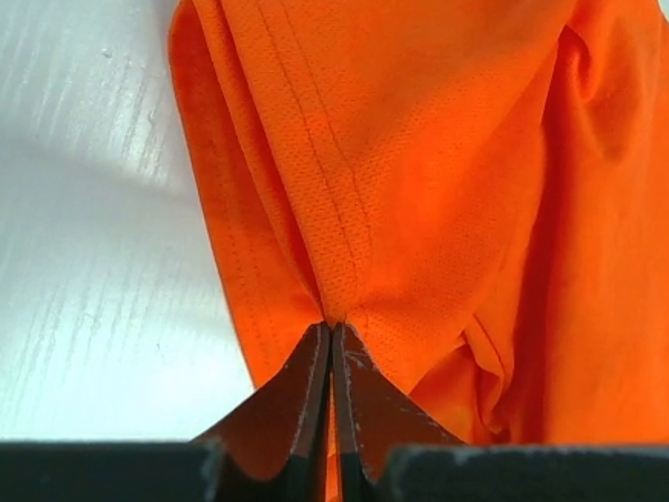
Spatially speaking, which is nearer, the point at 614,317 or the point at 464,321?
the point at 464,321

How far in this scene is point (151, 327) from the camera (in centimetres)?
21.9

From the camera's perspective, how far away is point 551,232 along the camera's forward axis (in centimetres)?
26.7

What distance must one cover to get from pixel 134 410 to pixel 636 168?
23.2cm

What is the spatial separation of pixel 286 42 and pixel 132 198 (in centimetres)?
7.3

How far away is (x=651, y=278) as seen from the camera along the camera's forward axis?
320 millimetres

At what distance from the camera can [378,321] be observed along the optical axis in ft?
0.665

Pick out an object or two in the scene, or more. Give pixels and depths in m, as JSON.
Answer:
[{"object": "t-shirt", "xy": [487, 149], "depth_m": 0.232}]

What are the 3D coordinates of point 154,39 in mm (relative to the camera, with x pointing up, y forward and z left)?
(68, 194, 58)

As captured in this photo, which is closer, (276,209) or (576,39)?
(276,209)

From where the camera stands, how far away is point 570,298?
270 millimetres

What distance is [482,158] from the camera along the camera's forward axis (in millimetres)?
230

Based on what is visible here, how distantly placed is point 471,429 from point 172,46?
0.213m

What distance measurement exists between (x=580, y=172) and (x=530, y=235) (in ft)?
0.113

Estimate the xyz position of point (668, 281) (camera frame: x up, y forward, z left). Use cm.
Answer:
(-1.7, 33.0, -18.5)

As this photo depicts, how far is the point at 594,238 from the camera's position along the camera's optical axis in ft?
0.863

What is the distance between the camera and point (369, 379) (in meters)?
0.103
